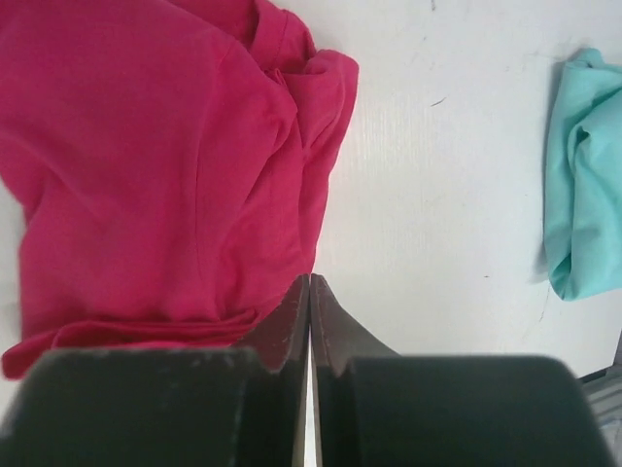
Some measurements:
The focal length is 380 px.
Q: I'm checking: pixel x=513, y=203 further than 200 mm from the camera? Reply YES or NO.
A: YES
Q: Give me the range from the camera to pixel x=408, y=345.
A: Approximately 362 mm.
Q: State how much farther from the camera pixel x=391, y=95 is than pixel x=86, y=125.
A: Around 58 mm, I think.
